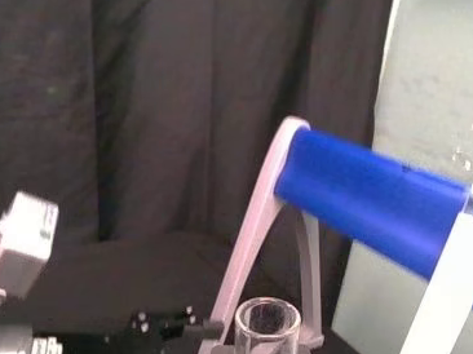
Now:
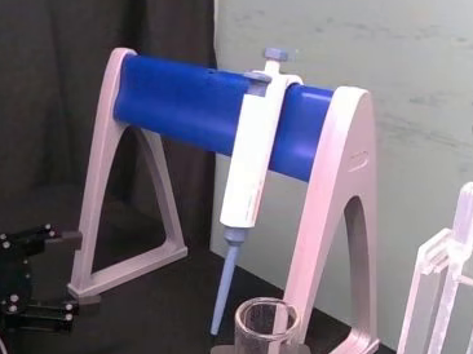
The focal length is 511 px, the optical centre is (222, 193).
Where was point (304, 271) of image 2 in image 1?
out of view
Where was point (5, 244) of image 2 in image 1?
[144, 327]
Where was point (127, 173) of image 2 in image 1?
hidden
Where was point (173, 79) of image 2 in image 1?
[354, 167]
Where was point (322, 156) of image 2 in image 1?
out of view
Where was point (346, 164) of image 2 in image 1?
out of view
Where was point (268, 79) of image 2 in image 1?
out of view
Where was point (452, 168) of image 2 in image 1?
out of view
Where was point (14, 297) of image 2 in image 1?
out of view
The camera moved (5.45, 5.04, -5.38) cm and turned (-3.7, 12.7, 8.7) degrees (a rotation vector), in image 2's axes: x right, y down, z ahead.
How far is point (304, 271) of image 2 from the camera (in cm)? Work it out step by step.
Same point in image 1: out of view, so can't triangulate
Depth by eye: about 38.2 cm
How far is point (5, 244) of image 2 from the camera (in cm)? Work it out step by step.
Same point in image 1: (144, 327)
Lens distortion: small
With the camera's turn undone = (144, 327) rotated by (3.7, -12.7, -8.7) degrees = (45, 318)
Shift in y = 318 - 244 = 74 px
Pixels from centre = 318 - 193 = 125 px
Depth = (focal length * move down - pixels from centre * move ahead) / shift = (511 * 5.04 - 125 * (-5.38)) / 74 = (2575.44 - (-672.5)) / 74 = 3247.94 / 74 = 43.9 cm
